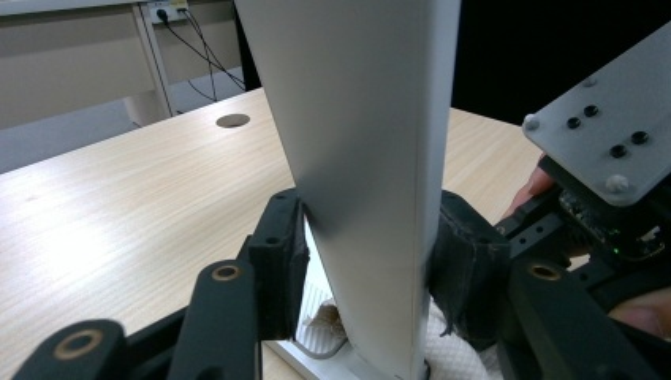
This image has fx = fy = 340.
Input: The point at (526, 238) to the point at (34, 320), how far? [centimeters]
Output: 32.0 centimeters
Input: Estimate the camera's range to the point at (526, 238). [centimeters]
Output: 17.7 centimeters
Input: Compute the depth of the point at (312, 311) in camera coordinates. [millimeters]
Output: 216 millimeters
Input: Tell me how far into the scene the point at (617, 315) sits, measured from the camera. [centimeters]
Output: 13.7 centimeters
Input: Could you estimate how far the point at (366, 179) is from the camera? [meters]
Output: 0.070 meters
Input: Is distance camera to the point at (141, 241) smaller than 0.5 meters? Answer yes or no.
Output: yes
